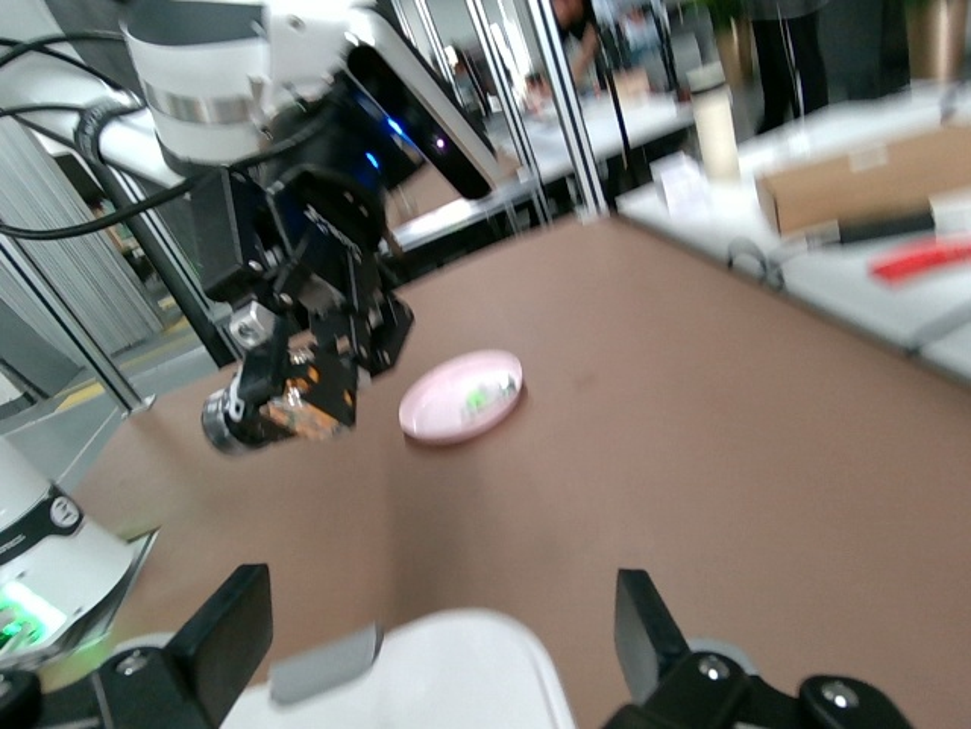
How far away from the viewer does the box at (463, 675) sit (mm)? Roughly is fine.
Answer:
The distance between the camera and the box at (463, 675) comes out to 314 millimeters.
Up or down relative to the camera picture to get the arm pointing at the box at (463, 675)?
Answer:
In the camera picture, the vertical way to aim at the box at (463, 675) is down.
